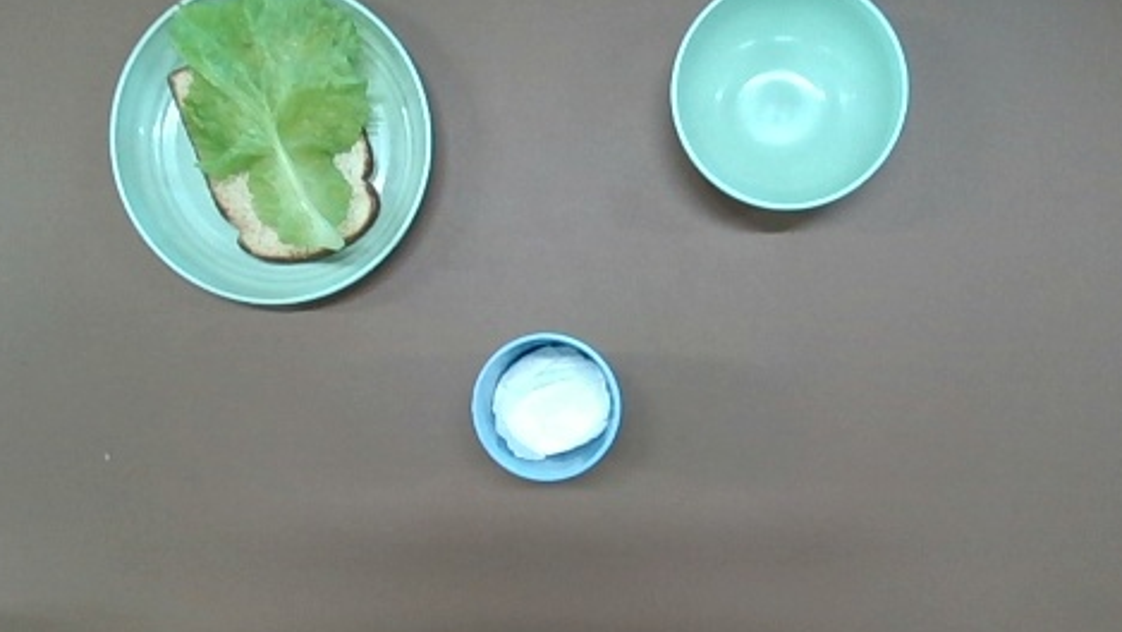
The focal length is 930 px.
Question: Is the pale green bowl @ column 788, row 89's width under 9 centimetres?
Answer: No

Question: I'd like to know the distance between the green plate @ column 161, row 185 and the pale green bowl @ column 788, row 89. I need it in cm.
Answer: Roughly 39.5 centimetres

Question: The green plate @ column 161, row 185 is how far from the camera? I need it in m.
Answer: Roughly 0.578 metres

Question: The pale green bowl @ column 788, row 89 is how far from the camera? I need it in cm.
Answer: Roughly 56.8 centimetres

